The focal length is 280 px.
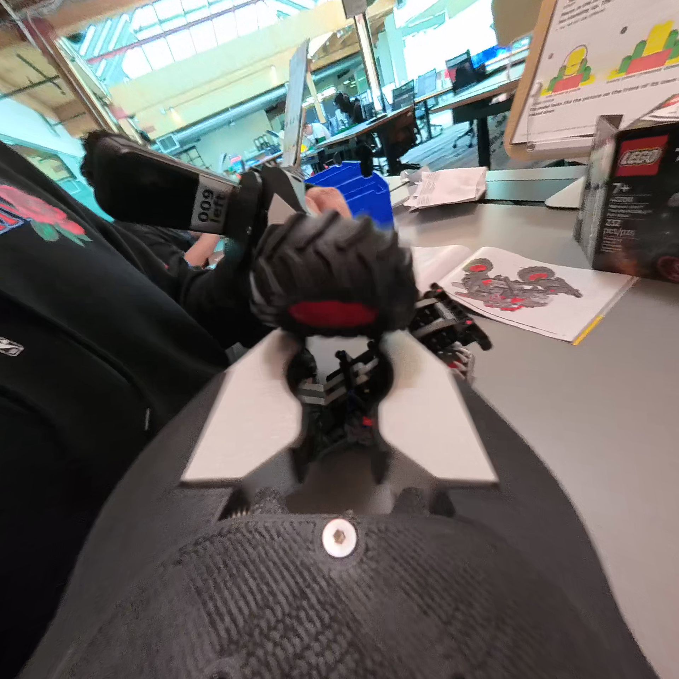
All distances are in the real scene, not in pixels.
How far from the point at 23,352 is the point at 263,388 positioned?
19.6 centimetres

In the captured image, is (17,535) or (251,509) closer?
(251,509)

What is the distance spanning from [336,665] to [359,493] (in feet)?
0.708

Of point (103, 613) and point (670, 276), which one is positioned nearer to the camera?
point (103, 613)

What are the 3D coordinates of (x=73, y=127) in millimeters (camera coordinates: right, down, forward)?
(-4523, -3609, 4849)

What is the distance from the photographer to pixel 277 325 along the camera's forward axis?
0.109 m

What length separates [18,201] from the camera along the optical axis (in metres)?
0.228

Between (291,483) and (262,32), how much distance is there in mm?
7191

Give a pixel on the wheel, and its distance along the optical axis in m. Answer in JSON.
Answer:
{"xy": [332, 283], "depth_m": 0.088}

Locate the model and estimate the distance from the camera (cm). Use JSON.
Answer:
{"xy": [345, 389], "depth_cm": 22.6}

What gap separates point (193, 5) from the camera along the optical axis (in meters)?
4.441

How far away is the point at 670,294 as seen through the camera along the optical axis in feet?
0.900

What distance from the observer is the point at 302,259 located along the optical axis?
8.9cm

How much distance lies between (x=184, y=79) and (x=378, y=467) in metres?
7.068

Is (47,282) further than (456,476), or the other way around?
(47,282)

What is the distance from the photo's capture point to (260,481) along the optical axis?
0.215 ft

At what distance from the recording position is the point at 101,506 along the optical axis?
0.177 meters

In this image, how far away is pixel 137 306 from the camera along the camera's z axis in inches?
10.43

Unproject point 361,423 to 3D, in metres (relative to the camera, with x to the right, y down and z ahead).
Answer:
(0.016, 0.062, 0.212)
